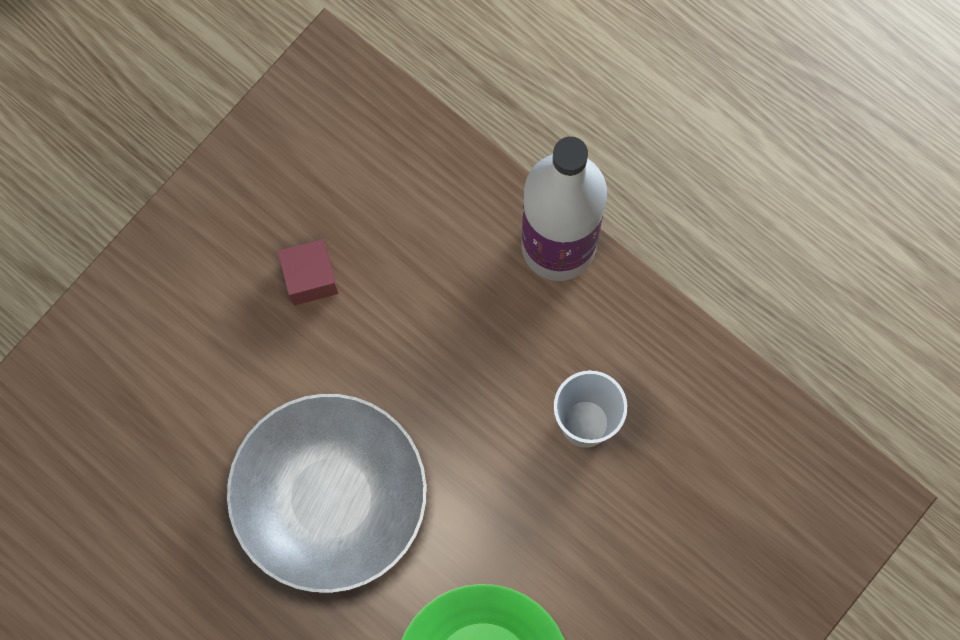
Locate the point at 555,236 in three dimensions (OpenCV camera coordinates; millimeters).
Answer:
(70, -77, 1661)

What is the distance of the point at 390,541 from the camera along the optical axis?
68.76 inches

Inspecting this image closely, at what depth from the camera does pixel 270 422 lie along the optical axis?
1.752 meters

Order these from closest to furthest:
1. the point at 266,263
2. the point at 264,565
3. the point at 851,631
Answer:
the point at 264,565
the point at 266,263
the point at 851,631

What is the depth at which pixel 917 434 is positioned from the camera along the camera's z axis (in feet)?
8.231

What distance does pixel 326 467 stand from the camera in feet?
5.838

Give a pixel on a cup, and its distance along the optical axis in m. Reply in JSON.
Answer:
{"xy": [590, 408], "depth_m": 1.790}

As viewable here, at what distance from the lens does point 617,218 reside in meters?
2.581

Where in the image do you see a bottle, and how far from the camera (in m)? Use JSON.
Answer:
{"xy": [563, 212], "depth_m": 1.619}

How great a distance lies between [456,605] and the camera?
1739mm

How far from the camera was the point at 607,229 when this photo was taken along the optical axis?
2.578 metres

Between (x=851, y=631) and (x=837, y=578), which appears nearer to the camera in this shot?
(x=837, y=578)

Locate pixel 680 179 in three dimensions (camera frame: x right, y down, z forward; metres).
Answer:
(0.289, -0.202, 2.593)

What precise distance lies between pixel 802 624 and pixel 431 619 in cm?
36.0

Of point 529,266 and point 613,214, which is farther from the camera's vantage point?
point 613,214

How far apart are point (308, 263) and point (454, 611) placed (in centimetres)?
37.0

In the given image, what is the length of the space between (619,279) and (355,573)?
1.302ft

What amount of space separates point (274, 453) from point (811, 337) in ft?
3.367

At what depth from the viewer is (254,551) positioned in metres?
1.726
